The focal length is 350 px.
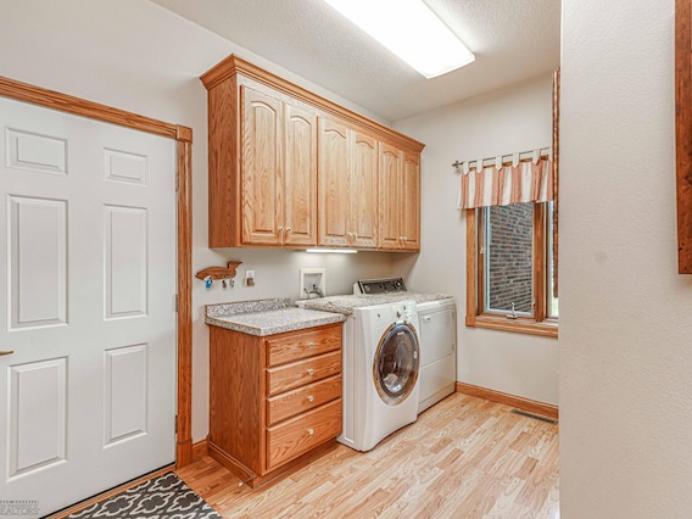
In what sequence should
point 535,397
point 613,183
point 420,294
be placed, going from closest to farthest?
point 613,183 < point 535,397 < point 420,294

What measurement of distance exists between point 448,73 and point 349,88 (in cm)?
87

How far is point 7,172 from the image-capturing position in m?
1.70

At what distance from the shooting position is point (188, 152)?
2275mm

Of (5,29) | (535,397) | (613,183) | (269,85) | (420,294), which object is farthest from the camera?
(420,294)

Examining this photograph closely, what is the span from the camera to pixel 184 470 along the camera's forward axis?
218cm

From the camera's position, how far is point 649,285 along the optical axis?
29.9 inches

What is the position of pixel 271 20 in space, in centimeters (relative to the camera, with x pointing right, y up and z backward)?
(-47, 151, -224)

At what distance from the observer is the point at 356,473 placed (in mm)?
2116

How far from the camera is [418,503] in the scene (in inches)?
72.7

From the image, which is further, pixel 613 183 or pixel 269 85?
pixel 269 85

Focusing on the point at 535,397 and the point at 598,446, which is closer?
the point at 598,446

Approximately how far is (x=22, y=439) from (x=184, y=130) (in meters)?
1.83

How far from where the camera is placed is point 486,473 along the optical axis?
2.10 m

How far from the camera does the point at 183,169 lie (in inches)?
88.6

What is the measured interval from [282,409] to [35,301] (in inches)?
53.5

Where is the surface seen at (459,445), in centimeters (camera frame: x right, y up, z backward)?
(79, -129, -241)

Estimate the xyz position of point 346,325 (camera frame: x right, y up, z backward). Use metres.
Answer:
(0.01, -0.46, -2.44)

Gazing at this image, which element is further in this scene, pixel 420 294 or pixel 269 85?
pixel 420 294

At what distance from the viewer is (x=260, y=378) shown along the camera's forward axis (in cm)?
197

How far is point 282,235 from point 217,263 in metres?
0.48

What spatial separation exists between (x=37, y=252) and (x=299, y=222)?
1.41m

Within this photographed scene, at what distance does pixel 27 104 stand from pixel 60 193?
431mm
